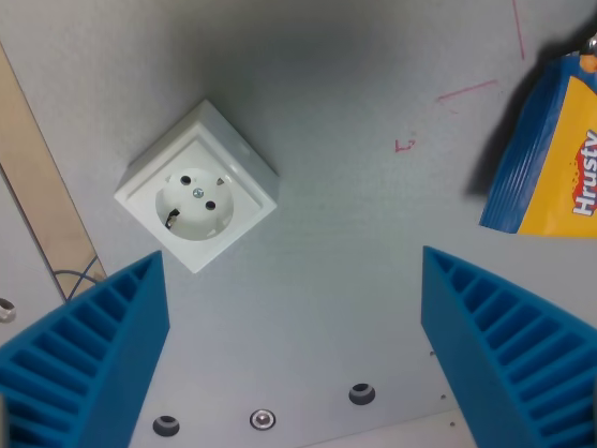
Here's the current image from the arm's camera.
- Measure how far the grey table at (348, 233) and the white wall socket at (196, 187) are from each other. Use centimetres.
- 12.5 centimetres
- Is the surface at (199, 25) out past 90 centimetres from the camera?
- nope
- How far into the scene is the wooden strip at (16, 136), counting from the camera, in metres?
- 0.435 metres
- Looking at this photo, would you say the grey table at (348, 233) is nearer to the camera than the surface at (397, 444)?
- yep
